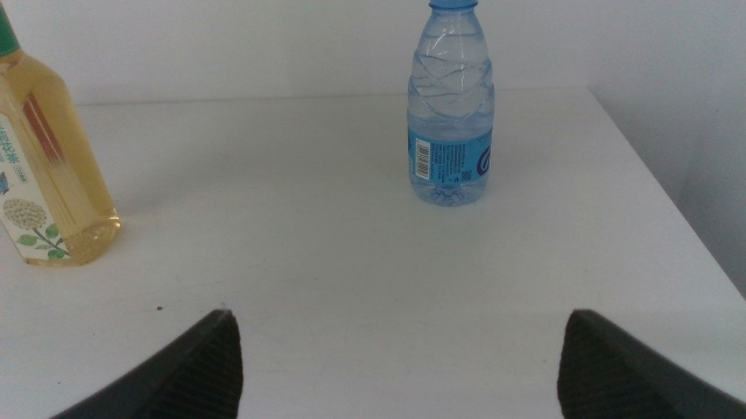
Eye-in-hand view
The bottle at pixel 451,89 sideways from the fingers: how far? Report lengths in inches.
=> Right: 1.8 in
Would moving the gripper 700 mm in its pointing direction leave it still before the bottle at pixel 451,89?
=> No
